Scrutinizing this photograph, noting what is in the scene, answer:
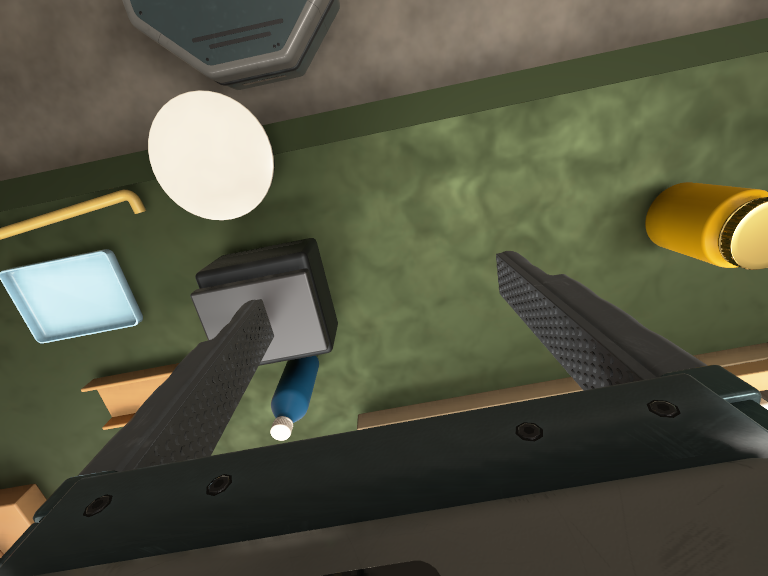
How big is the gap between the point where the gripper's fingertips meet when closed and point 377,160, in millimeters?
403

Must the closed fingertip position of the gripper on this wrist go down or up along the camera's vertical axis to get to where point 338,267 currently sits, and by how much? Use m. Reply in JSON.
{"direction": "up", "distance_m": 0.038}

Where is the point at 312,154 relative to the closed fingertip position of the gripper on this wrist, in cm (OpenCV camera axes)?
(-10.5, -20.2, 34.7)

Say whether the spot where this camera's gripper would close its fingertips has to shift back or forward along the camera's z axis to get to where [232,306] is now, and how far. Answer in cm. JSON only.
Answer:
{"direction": "forward", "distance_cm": 29.4}

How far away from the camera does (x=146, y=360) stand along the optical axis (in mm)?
668

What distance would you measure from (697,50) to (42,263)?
99.8 centimetres

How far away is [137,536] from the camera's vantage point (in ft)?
0.21

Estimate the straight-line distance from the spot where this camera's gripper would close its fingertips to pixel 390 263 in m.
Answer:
0.41

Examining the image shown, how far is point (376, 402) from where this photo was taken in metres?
0.71

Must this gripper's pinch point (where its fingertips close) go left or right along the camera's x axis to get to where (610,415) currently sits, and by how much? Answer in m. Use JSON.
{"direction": "right", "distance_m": 0.042}

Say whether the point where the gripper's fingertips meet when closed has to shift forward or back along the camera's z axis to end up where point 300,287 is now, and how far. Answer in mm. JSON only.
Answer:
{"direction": "forward", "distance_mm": 287}

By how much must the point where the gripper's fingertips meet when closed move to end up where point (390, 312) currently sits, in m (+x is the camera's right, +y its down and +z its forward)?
(0.013, 0.038, 0.439)

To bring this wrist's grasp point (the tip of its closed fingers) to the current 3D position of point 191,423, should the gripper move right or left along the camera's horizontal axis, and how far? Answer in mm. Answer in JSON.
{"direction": "left", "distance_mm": 61}

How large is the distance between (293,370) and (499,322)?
0.36m

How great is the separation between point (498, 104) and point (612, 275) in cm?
34.4

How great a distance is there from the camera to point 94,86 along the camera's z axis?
125.4 centimetres

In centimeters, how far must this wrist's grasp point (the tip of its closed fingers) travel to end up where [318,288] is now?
34.6

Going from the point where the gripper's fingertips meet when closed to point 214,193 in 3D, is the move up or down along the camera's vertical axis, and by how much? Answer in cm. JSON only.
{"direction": "up", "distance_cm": 14.0}

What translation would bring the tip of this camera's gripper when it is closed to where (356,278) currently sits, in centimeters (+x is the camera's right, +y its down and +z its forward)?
(-4.4, -2.0, 41.6)

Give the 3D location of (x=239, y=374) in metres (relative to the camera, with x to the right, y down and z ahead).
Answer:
(-0.063, 0.038, 0.163)
